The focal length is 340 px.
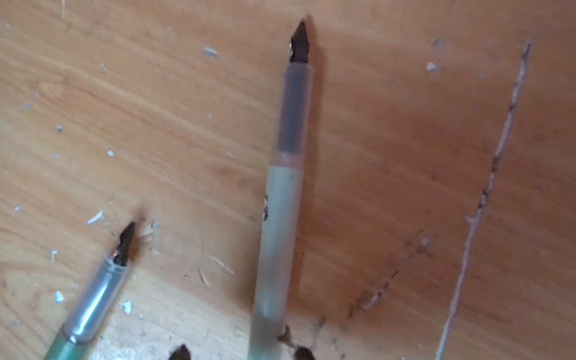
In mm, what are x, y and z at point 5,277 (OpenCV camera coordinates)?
(-109, 35, 117)

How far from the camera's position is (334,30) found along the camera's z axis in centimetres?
11.7

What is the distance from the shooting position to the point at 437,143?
119 millimetres

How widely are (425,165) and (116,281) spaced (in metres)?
0.110

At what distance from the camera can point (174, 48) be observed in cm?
11.5

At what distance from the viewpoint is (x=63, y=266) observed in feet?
0.386

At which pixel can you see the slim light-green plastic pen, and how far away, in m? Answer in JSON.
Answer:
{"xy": [273, 257], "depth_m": 0.115}

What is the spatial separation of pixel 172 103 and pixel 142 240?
0.157 feet

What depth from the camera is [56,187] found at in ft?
0.382

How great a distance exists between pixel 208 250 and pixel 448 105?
0.092 meters

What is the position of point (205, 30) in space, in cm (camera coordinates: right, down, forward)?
(-3.0, -4.9, 11.5)

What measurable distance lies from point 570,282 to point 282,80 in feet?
0.359

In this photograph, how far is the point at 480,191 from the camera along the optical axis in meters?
0.120

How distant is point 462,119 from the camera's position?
119 mm

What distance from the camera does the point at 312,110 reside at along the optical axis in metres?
0.117
